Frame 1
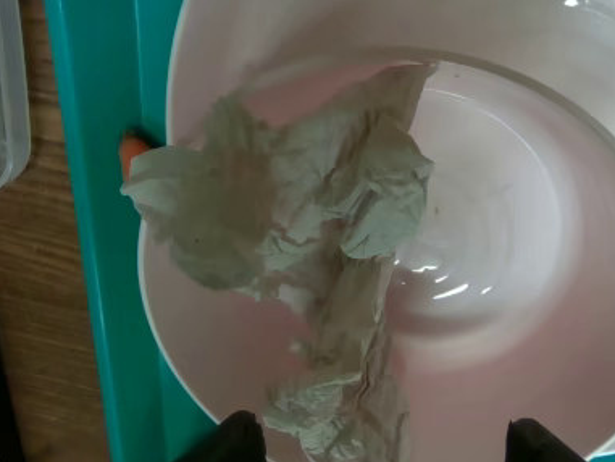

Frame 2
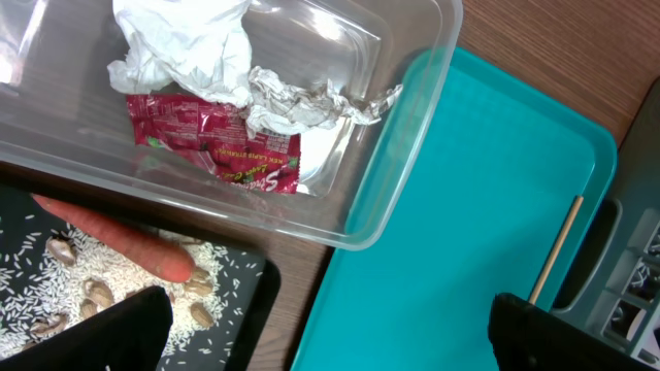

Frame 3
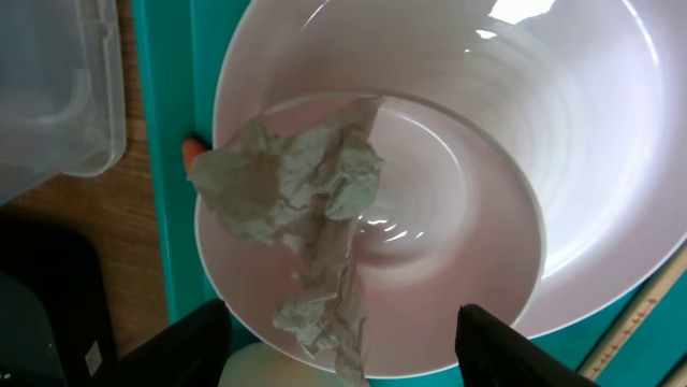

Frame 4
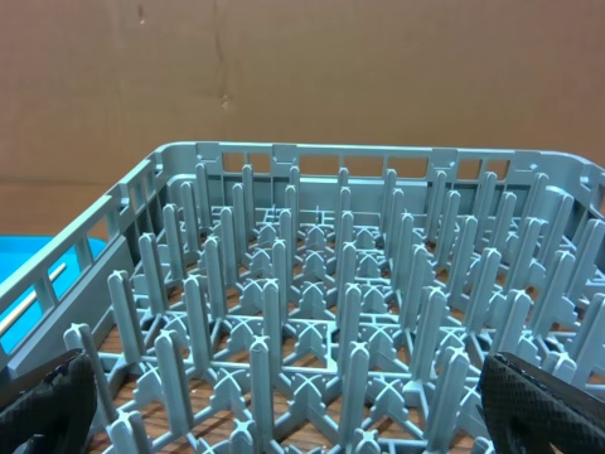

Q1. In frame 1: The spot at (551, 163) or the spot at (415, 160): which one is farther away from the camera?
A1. The spot at (551, 163), I'd say.

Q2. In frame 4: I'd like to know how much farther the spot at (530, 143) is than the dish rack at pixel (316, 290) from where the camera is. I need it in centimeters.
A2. 21.5 cm behind.

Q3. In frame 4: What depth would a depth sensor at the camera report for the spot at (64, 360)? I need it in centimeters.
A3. Its depth is about 8.3 cm.

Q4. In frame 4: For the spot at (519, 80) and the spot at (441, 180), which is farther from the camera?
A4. I'd go with the spot at (519, 80).

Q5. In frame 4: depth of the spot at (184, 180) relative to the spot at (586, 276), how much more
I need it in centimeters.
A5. Depth difference is 9.7 cm.

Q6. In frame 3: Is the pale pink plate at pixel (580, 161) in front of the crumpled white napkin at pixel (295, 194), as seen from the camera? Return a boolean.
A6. false

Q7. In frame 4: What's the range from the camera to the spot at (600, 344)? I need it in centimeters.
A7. Its depth is about 27.2 cm.

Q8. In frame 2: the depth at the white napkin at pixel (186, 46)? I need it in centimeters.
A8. It's roughly 23.9 cm from the lens.

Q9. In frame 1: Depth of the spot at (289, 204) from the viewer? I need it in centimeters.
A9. Maybe 10.4 cm.

